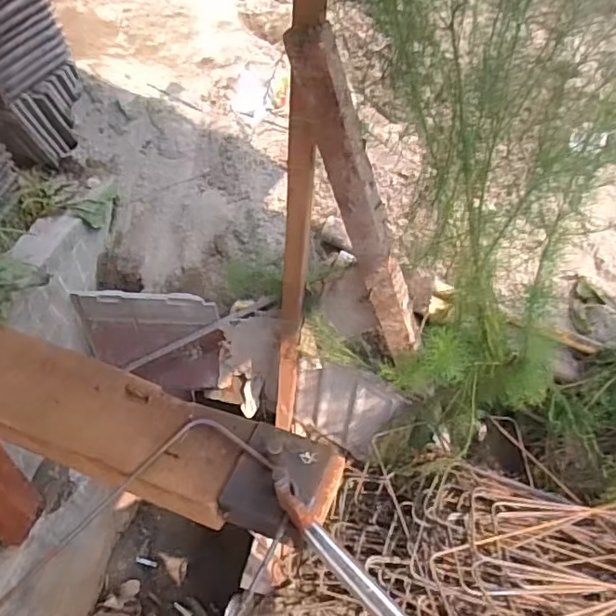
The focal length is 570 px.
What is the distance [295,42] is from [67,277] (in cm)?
108.2

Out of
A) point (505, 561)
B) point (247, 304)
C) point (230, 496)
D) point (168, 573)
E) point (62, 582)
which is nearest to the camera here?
point (230, 496)

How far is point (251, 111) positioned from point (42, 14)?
1.969 ft

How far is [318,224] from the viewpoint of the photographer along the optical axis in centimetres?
143.3

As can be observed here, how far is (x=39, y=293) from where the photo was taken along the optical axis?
4.722 ft

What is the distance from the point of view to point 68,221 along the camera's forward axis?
5.037 feet

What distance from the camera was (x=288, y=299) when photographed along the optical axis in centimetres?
112.5

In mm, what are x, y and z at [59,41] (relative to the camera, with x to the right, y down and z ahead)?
(-694, -744, 1591)

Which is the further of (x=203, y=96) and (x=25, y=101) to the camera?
(x=203, y=96)

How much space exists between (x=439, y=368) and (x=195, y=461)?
0.491 meters

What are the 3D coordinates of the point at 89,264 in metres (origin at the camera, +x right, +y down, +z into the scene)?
(-0.626, -0.124, 1.636)

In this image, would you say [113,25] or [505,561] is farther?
[113,25]

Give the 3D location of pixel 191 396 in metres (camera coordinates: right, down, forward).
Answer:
(-0.345, 0.262, 1.685)

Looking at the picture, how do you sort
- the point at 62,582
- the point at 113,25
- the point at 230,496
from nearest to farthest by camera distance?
the point at 230,496 < the point at 62,582 < the point at 113,25

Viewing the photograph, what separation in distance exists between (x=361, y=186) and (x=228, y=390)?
0.928 metres

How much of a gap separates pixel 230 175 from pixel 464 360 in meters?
0.908

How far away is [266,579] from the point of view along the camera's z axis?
52.11 inches

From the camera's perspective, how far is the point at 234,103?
1707mm

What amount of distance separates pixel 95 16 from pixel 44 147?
29.26 inches

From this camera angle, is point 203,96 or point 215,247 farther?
point 203,96

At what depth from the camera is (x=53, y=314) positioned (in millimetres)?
1490

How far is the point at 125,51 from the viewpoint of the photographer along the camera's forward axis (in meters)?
1.955

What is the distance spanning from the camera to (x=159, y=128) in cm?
167.0
